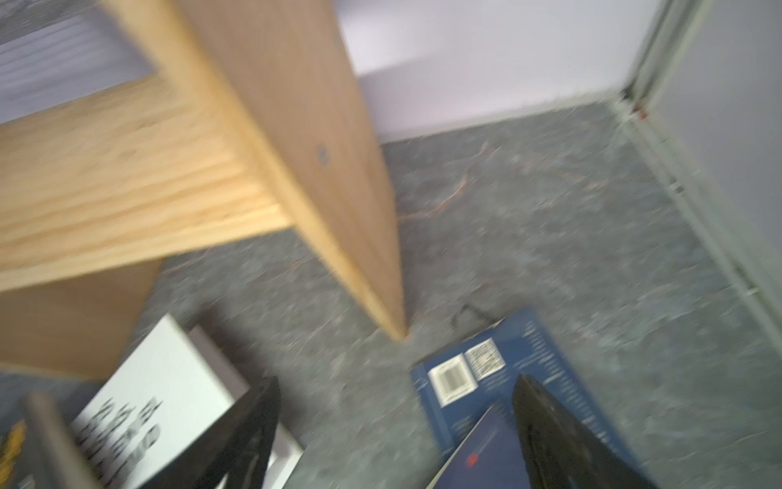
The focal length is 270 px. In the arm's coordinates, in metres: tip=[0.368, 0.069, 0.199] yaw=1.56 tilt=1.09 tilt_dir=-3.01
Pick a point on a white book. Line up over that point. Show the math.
White book: pixel (175, 386)
Going straight down, the gripper lands at: (446, 420)
Gap right in the image ≈ -0.265 m
Gap up in the image ≈ 0.030 m
Image right, in the arm's axes = (cos(yaw), sin(yaw)) = (cos(1.56), sin(1.56)) = (0.011, 1.000)
Image up, in the arm's axes = (-sin(yaw), cos(yaw)) = (-1.000, 0.011)
Move = gap right × image right + gap up × image up = -0.265 × (0.011, 1.000) + 0.030 × (-1.000, 0.011) = (-0.033, -0.265) m
New position = tip + move = (0.368, 0.069) + (-0.033, -0.265) = (0.335, -0.196) m
Length of the move = √((-0.033)² + (-0.265)²) = 0.267 m
Lined up before the move (within 0.02 m)? 0.267 ≥ 0.02, so no
